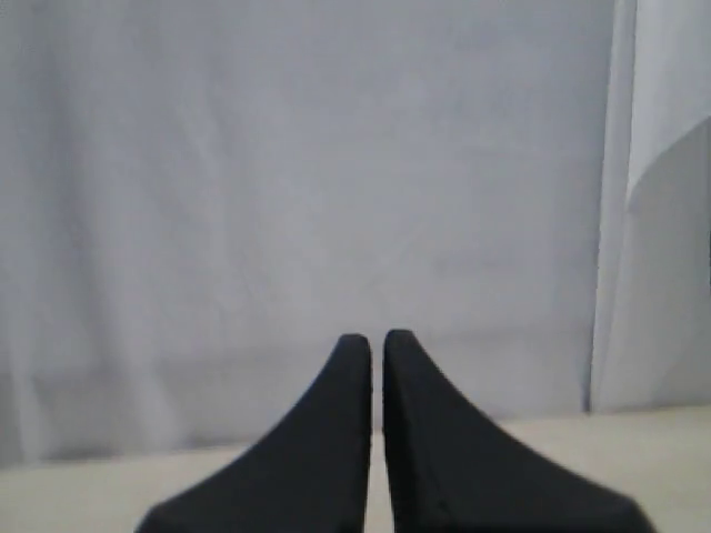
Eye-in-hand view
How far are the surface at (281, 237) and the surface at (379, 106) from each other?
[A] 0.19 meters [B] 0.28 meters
[A]
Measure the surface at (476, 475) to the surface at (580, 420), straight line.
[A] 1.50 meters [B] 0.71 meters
[B]
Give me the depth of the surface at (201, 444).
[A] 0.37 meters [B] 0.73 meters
[B]
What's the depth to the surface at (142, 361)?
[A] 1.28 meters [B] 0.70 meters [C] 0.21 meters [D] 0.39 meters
[B]
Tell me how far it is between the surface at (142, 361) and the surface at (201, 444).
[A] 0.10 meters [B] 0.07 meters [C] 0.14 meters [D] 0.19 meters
[C]
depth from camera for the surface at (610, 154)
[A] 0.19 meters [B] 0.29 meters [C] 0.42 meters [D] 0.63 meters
[D]
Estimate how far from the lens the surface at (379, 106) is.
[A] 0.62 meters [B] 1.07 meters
[A]
